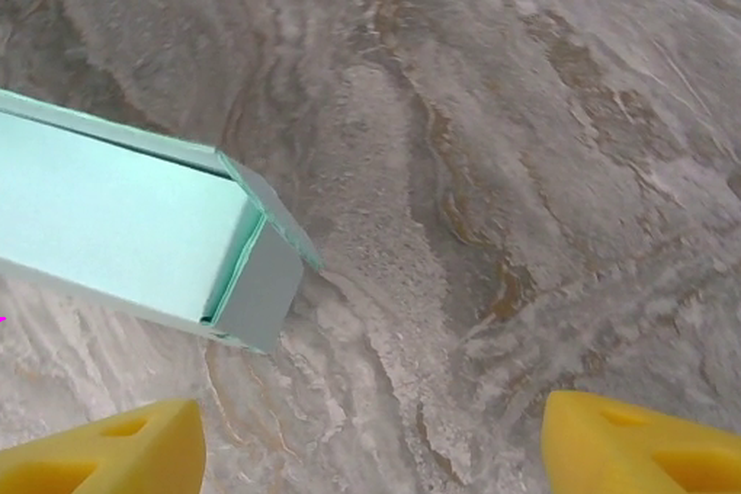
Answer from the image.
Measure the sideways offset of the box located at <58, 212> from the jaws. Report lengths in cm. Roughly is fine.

My estimate is 8 centimetres left.

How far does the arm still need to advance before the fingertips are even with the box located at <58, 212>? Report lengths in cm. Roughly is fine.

Something like 7 centimetres.

